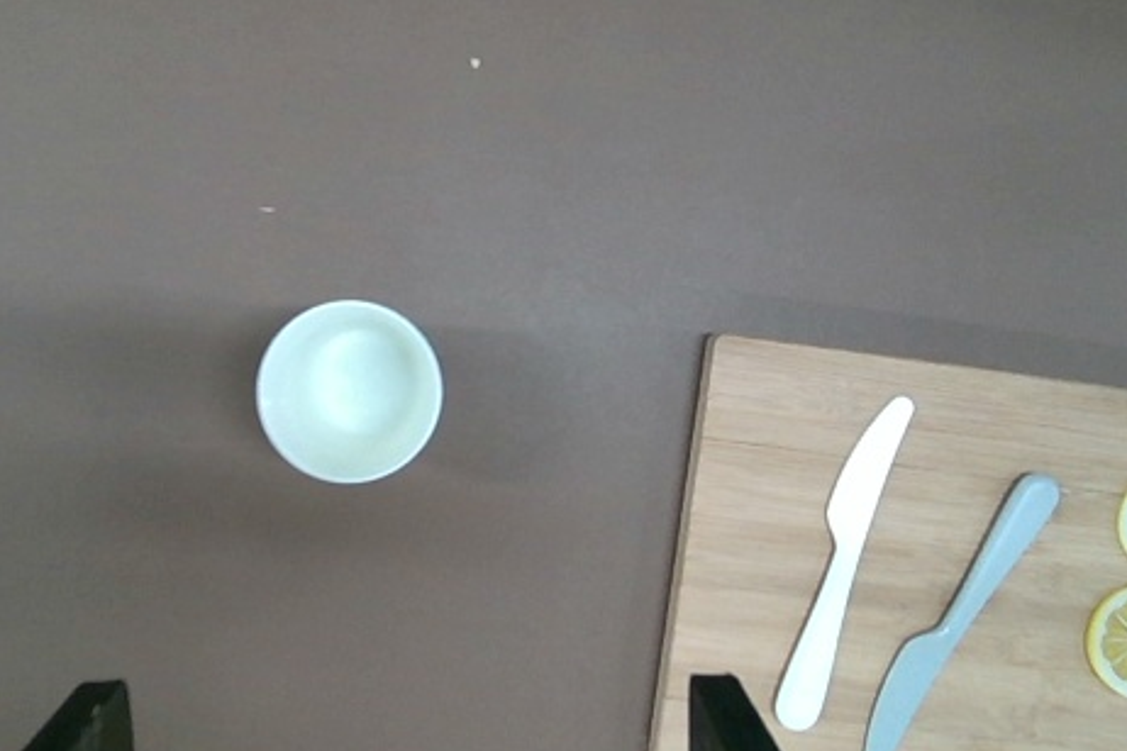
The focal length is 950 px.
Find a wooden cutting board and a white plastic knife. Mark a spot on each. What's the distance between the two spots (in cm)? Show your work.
Wooden cutting board: pixel (1020, 747), depth ≈ 47.3 cm
White plastic knife: pixel (859, 486), depth ≈ 46.6 cm
Difference in the image plane ≈ 15.9 cm
Depth difference = 47.3 − 46.6 = 0.7 cm
Total distance = √(difference in the image plane² + depth difference²) = √(15.9² + 0.7²) = 15.9 cm
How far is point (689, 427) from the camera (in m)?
0.48
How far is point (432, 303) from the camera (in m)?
0.47
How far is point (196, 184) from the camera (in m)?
0.47
